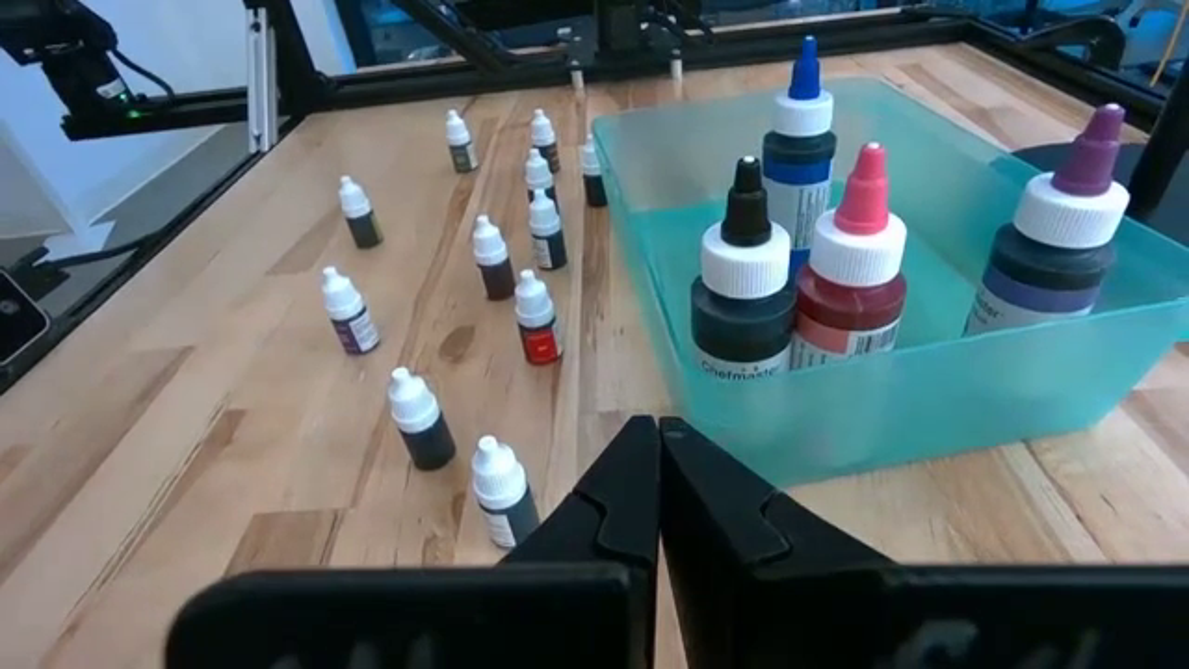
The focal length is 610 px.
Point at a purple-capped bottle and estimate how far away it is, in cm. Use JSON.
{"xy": [1050, 261], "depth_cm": 19.1}
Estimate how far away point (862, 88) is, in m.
0.368
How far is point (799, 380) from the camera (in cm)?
18.3
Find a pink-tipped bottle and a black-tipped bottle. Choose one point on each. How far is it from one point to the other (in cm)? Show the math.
Pink-tipped bottle: at (851, 287), depth ~ 18.2 cm
Black-tipped bottle: at (740, 294), depth ~ 18.9 cm
Offset across the image ~ 3.3 cm
Depth offset = 18.9 - 18.2 = 0.7 cm
Straight-line distance = sqrt(offset across the image**2 + depth offset**2) = sqrt(3.3**2 + 0.7**2) = 3.4 cm
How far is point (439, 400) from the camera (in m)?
0.286
